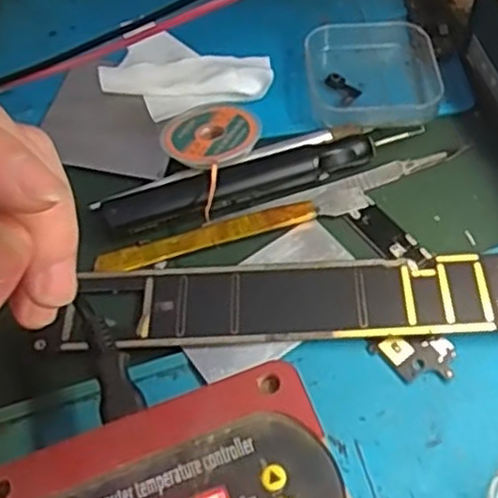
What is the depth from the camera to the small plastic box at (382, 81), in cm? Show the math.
Edge pixels: (305, 75), (441, 75)
Real size across the view ~ 6.7 cm
Size in pixels = 441 - 305 = 136 px
Focal length ~ 730 px
Distance = focal length * real size / size in pixels = 730 * 6.7 / 136 = 36.0 cm
